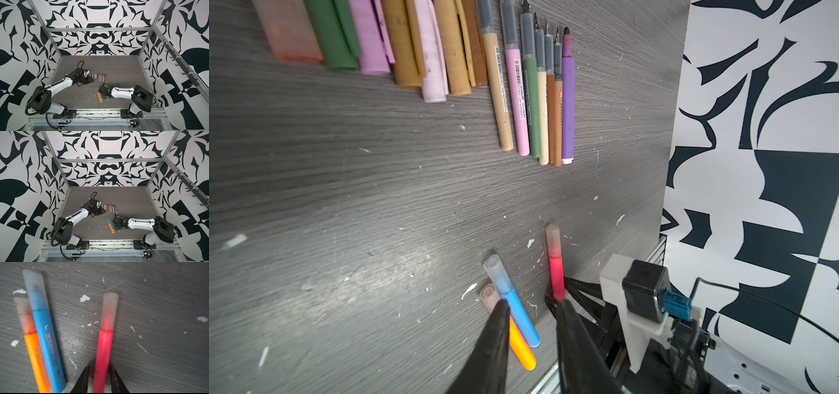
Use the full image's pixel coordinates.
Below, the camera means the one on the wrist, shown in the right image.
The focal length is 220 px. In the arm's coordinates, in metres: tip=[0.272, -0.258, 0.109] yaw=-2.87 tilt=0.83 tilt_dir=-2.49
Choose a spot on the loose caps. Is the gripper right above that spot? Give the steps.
Loose caps: pixel (410, 44)
Spot straight below the gripper: (434, 243)
Offset right in the image ≈ -0.010 m
Offset up in the image ≈ 0.117 m
Image right, in the arm's axes = (cos(yaw), sin(yaw)) = (cos(-2.87), sin(-2.87)) = (-0.963, -0.268)
Image up, in the arm's axes = (-sin(yaw), cos(yaw)) = (0.268, -0.963)
Move = offset right × image right + offset up × image up = -0.010 × (-0.963, -0.268) + 0.117 × (0.268, -0.963) = (0.041, -0.110) m
Goal = tip + move = (0.272, -0.258) + (0.041, -0.110) = (0.313, -0.368) m
Distance to move = √(0.041² + (-0.110)²) = 0.117 m
Lined up (within 0.02 m)? 0.117 ≥ 0.02, so no
